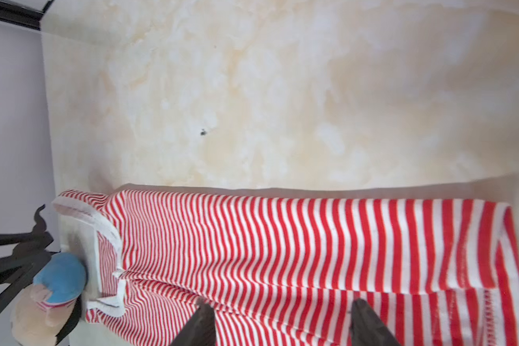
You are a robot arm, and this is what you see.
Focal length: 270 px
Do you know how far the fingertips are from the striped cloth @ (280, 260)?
It's 4.9 inches.
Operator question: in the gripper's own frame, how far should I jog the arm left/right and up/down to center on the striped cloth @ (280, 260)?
It's 0.2 inches left and 2.9 inches down.
